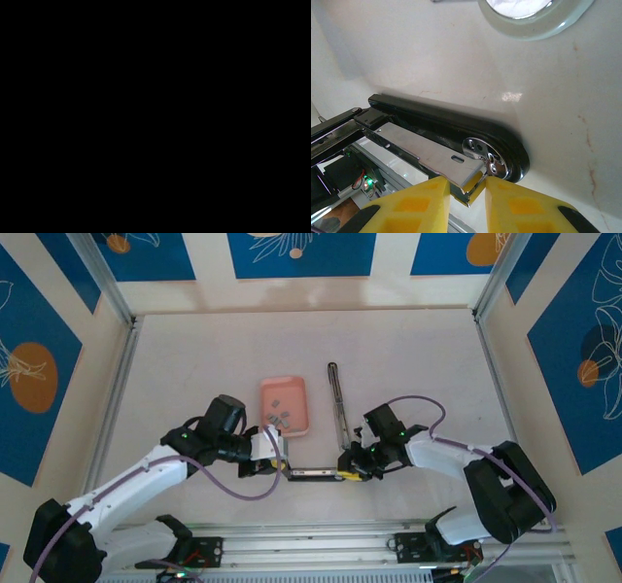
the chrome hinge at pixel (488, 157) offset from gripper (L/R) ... 10 millimetres to the right
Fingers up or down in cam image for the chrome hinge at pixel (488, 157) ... up
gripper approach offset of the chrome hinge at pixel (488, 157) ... 7 millimetres
